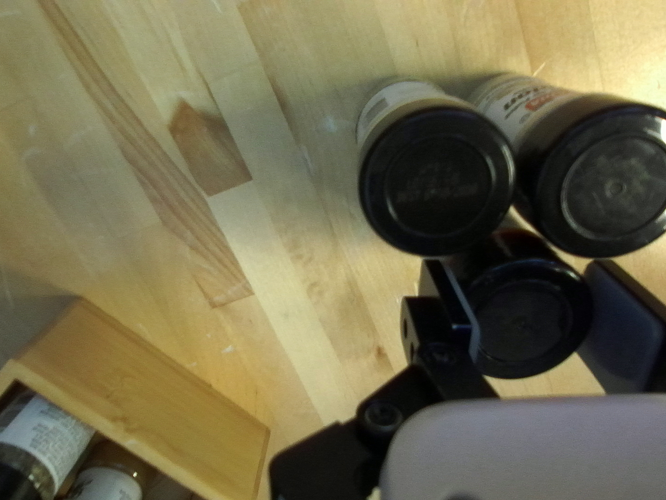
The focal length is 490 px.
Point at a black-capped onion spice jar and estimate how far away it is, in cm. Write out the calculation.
Location: (434, 150)
Edge pixels: (360, 170), (513, 163)
Apparent size = √((513 - 360)² + (170 - 163)²) = 153 px
Real size ≈ 4.1 cm
Depth = focal length × real size / apparent size = 490 × 4.1 / 153 = 13.1 cm
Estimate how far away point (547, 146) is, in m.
0.133
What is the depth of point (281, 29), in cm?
21.9
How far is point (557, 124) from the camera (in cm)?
13.6
